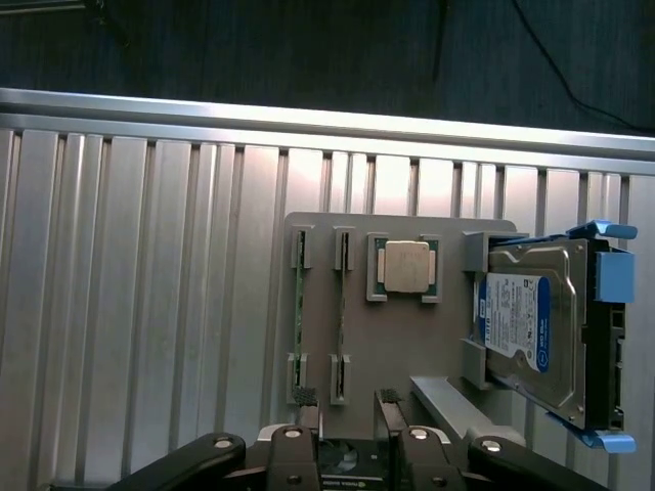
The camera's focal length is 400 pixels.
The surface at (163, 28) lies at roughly 1.21m from the camera.
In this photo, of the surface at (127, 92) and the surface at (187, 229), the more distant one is the surface at (127, 92).
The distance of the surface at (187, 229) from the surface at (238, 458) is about 0.29m.
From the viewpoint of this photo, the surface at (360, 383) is 0.35m away.
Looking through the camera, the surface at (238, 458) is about 0.10m away.
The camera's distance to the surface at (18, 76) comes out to 1.18m.
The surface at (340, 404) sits 0.33m from the camera.
